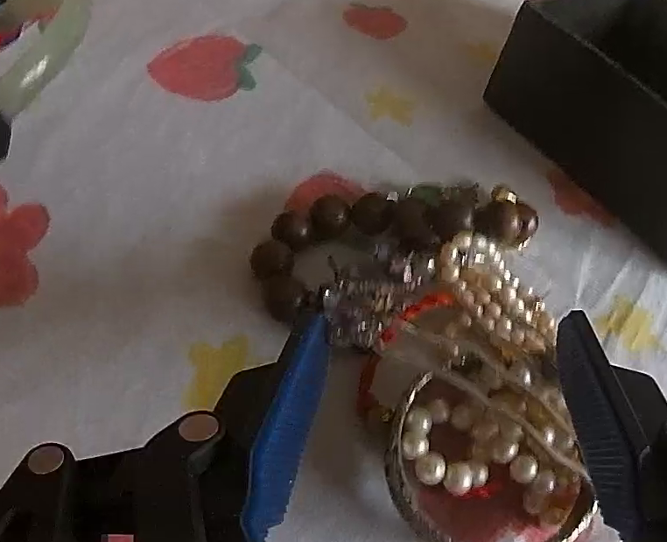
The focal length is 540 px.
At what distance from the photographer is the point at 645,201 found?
0.619ft

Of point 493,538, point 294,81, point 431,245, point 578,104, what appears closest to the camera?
point 493,538

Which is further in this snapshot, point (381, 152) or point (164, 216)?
point (381, 152)

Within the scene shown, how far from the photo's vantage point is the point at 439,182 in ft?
0.670

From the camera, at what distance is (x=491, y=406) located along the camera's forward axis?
0.445 feet

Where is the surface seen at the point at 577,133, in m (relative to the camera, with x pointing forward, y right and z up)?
(0.201, 0.100, 0.056)

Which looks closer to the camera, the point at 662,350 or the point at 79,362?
the point at 79,362

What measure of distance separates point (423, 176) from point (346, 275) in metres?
0.062

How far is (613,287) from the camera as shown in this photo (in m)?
0.186

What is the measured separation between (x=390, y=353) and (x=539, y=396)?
0.042 meters

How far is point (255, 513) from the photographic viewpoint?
0.076 m

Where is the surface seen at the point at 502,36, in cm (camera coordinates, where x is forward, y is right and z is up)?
(27.8, 9.4, 13.5)

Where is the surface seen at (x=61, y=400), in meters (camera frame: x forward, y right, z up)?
(0.138, -0.079, -0.039)

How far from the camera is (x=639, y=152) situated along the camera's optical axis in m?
0.180

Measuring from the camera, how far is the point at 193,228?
0.177 m

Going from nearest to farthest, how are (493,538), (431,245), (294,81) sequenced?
(493,538) < (431,245) < (294,81)

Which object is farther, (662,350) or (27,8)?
(662,350)

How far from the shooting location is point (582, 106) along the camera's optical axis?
7.55 inches

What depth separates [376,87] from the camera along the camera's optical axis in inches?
9.13

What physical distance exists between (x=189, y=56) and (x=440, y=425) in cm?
18.8

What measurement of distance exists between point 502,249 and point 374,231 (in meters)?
0.050

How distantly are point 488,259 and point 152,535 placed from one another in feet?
0.403

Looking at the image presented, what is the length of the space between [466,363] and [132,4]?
239 mm
